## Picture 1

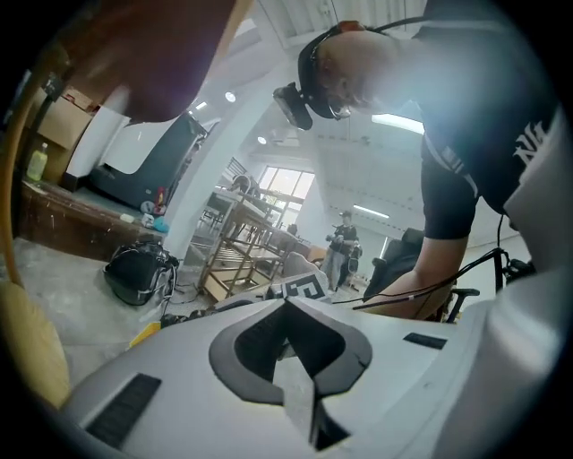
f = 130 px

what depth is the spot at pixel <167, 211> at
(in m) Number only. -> 0.90
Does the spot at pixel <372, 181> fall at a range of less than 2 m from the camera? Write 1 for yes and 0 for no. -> 0
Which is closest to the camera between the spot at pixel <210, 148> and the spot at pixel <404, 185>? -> spot at pixel <210, 148>
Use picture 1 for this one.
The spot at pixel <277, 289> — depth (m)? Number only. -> 0.20
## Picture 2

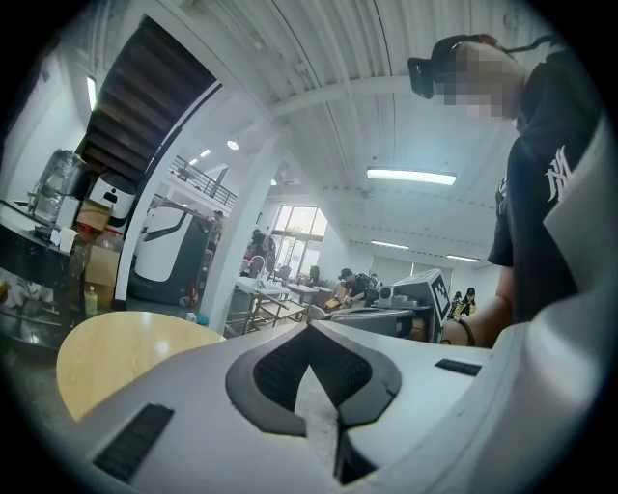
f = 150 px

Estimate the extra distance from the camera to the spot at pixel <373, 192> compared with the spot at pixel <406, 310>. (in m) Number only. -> 2.12
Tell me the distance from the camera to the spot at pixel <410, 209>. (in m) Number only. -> 2.19
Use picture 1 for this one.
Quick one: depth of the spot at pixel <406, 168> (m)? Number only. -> 2.06
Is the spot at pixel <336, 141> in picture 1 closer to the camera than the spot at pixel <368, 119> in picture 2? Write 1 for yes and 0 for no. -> 0
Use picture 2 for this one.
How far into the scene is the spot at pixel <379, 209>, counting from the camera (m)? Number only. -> 2.63
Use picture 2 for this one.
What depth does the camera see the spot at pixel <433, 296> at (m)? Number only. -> 0.15
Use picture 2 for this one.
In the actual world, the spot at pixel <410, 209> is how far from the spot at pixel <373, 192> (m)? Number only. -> 0.74
